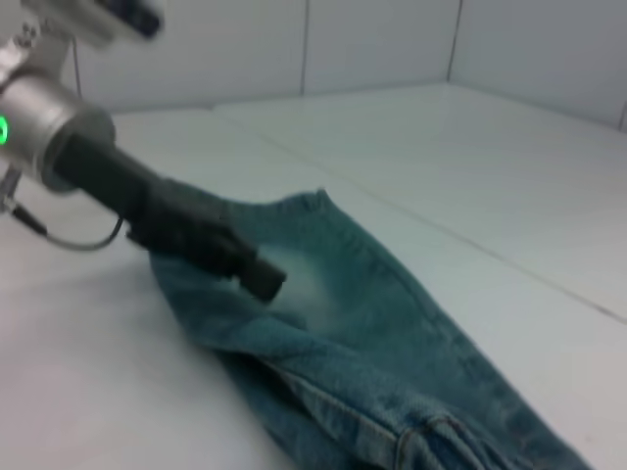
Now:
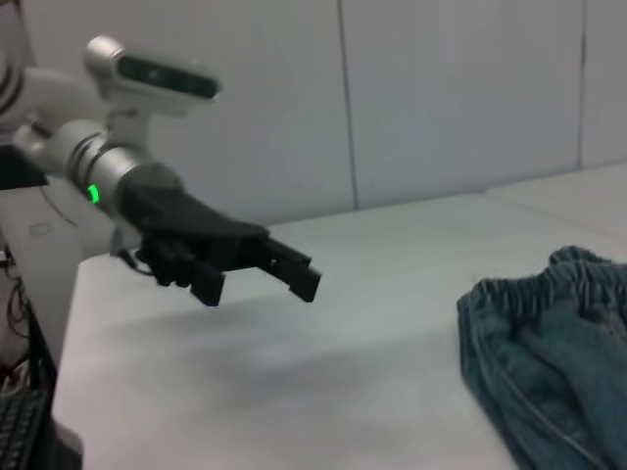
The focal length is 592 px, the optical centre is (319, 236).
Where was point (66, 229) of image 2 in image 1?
out of view
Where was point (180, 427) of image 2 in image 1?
out of view
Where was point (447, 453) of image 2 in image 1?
[99, 347]
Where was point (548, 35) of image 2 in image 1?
out of view
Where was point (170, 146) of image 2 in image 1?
out of view
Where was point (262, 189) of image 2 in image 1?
out of view
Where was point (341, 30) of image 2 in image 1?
out of view
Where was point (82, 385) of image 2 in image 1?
out of view
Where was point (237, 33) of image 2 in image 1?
out of view
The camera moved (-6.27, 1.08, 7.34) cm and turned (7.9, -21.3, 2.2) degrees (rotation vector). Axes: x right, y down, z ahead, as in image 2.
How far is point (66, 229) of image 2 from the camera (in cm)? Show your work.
Match in image 1: out of view, so can't triangulate
Depth by eye ~ 151.7 cm
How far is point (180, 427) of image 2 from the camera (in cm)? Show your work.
Match in image 1: out of view, so can't triangulate
Depth by eye ~ 40.0 cm
